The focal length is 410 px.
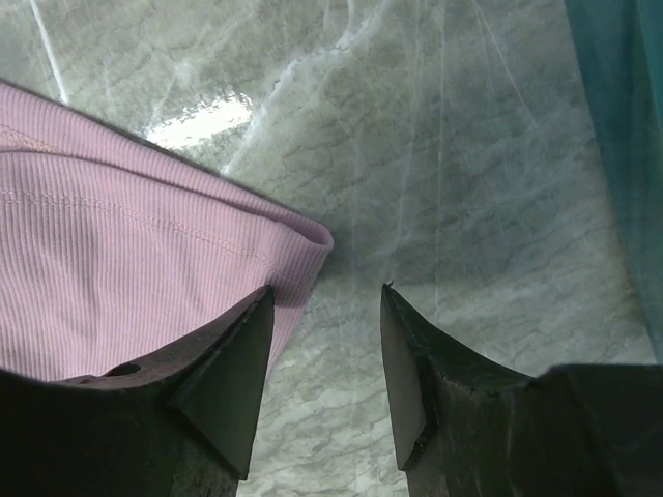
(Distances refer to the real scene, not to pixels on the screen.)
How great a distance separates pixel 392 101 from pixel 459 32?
0.094 feet

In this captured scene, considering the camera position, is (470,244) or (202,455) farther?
(470,244)

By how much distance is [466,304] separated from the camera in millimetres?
162

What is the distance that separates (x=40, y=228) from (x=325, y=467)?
0.531 ft

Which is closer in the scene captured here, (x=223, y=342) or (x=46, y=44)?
(x=223, y=342)

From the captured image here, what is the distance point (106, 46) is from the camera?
12.7 cm

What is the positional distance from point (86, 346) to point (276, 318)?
0.081m

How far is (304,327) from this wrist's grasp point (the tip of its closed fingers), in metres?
0.025

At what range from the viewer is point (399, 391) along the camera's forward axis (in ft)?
0.333

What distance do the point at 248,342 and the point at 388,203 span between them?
0.069 meters

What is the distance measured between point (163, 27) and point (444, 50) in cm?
8.8

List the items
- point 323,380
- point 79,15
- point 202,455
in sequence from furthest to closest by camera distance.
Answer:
point 323,380 > point 79,15 > point 202,455

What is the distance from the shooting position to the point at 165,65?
0.129 meters

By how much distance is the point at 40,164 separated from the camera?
138 mm

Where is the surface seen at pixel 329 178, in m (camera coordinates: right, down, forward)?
(-0.003, -0.024, 0.143)

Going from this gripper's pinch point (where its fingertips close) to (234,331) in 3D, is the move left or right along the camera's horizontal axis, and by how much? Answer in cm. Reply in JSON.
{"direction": "left", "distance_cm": 2.1}

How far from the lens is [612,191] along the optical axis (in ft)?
0.470

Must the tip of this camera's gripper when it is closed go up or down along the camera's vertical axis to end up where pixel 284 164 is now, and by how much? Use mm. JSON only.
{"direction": "up", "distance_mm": 47}

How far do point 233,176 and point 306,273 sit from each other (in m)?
0.044

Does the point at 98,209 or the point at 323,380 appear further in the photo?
the point at 323,380

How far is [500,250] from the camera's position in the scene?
0.501ft

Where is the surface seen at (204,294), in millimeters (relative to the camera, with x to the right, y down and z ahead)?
(-53, 19, 160)

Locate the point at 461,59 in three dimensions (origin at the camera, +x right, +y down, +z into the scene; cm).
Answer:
(3.8, -5.9, 12.8)

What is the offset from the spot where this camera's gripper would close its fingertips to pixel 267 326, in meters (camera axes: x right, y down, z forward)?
(-0.019, 0.009, -0.011)

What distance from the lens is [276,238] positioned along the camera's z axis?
0.148m

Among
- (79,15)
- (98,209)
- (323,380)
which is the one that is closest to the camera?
(79,15)

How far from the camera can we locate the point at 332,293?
161 millimetres
